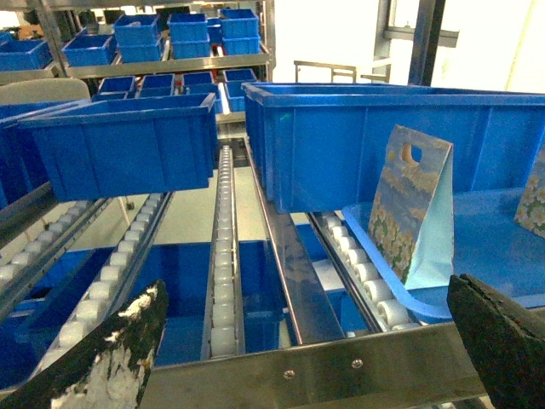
i need the depth for the spot at (152, 163)
In cm, please.
Around 68.1 centimeters
distance camera the spot at (127, 333)
In cm, please.
Around 7.7 centimeters
What's farther from the viewpoint: the spot at (480, 270) or the spot at (479, 325)?
The spot at (480, 270)
